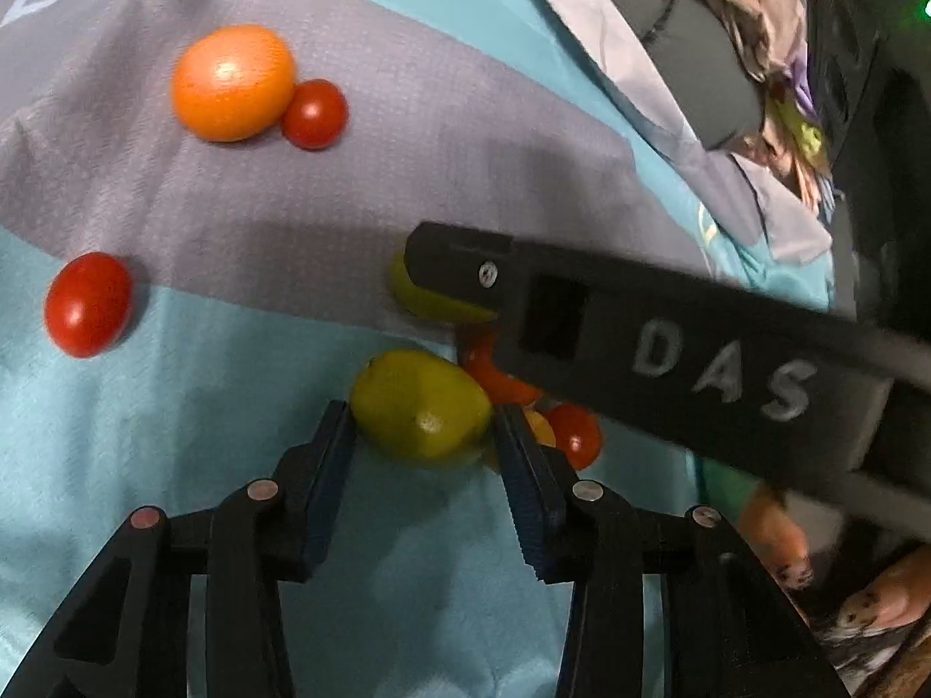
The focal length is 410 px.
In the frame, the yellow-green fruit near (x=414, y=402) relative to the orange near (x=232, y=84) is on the right.
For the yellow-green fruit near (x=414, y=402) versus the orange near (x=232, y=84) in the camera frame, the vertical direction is down.
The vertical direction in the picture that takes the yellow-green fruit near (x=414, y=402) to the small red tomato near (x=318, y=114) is up.
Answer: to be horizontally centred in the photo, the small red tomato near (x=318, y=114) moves right.
